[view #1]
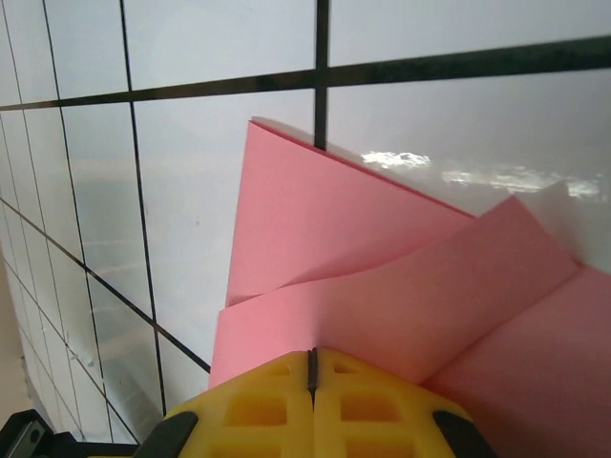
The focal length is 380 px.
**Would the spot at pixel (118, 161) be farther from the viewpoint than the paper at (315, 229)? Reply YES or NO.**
YES

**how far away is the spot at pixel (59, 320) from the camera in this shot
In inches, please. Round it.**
13 in

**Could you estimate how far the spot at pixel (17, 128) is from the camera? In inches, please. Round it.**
12 in

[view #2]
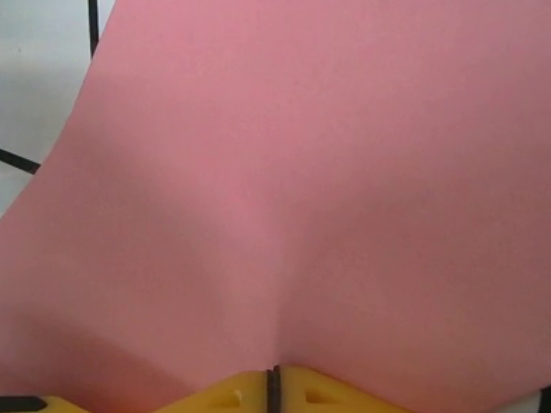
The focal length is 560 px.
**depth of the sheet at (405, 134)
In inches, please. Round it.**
3 in

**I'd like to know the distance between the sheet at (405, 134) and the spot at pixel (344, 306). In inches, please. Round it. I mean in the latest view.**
1 in

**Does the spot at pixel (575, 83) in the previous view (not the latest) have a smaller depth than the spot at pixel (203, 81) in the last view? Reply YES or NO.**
YES

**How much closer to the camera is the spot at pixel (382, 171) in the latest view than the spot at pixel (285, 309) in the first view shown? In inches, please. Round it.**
1 in

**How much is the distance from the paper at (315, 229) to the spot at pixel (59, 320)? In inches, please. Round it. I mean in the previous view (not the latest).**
13 in

